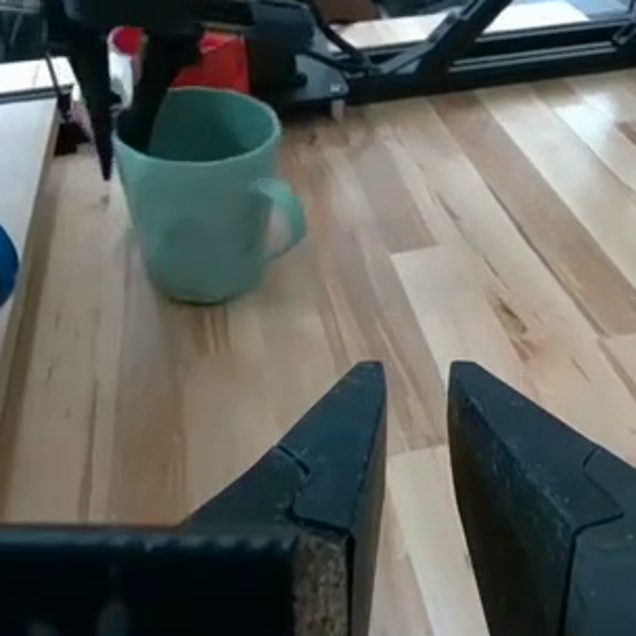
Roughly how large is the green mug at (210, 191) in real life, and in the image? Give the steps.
Real size ≈ 12.3 cm
Opposite edges: (182, 89), (240, 294)
Apparent size = √((240 - 182)² + (294 - 89)²) = 213 px
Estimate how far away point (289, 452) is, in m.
0.073
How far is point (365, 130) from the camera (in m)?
0.550
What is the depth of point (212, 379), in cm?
35.4
